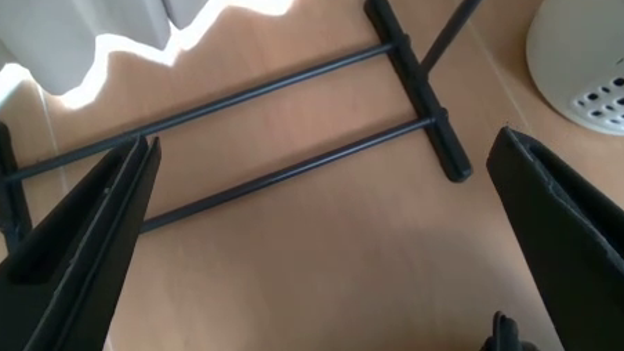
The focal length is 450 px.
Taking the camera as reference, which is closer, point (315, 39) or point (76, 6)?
point (76, 6)

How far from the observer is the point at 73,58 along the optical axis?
2.503 feet

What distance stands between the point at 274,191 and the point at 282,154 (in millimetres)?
71

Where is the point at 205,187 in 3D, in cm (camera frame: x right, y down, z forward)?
(-19.2, 2.0, 79.9)

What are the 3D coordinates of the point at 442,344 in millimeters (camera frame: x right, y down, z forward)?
(214, 280, 765)

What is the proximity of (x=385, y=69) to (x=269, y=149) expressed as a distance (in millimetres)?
279

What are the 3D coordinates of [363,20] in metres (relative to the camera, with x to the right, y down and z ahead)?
(0.102, -0.315, 0.916)

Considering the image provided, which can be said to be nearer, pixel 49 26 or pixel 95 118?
pixel 49 26

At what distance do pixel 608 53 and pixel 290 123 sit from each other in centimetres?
51.7

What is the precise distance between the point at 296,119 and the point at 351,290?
32.3cm

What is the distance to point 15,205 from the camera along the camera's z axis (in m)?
0.748

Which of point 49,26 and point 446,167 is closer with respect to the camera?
point 49,26

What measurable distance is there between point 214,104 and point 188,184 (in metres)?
0.156

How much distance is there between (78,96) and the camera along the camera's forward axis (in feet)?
2.706

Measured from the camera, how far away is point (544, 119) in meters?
0.887

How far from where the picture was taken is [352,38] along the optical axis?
0.903 meters

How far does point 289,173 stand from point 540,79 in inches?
20.11

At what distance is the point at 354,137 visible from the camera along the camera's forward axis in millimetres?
846

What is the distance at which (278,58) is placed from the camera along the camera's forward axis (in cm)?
87.8

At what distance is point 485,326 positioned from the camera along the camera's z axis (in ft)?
2.542

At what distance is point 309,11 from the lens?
91.2cm
